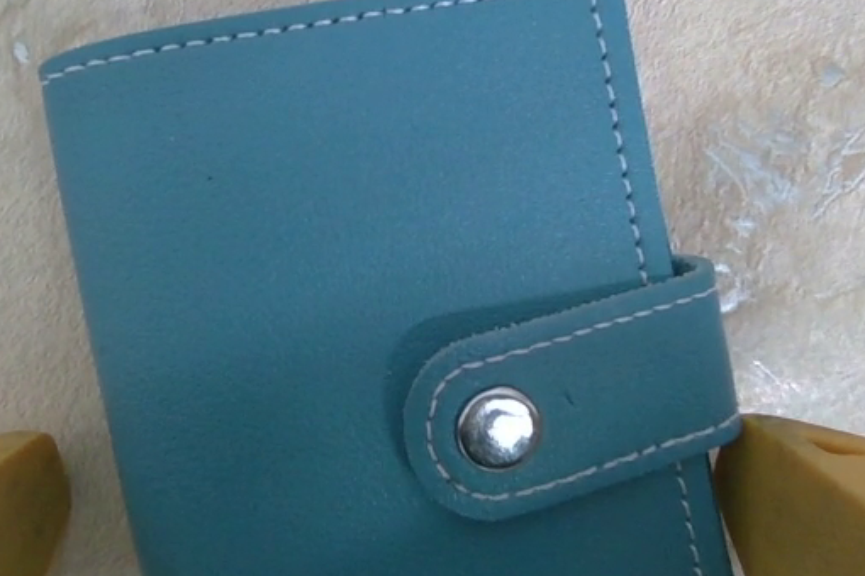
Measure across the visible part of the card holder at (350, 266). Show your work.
Actual span ~ 7.0 cm
Edge pixels: (102, 388), (715, 277)
Span in pixels = sqrt((715 - 102)**2 + (388 - 277)**2) = 623 px
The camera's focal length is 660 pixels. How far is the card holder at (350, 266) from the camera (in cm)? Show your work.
Depth = focal length * actual span / span in pixels = 660 * 7.0 / 623 = 7.4 cm
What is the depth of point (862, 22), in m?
0.10
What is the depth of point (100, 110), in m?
0.07
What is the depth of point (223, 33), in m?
0.07
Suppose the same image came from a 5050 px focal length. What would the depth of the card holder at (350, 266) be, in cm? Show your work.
Depth = focal length * actual span / span in pixels = 5050 * 7.0 / 623 = 56.7 cm
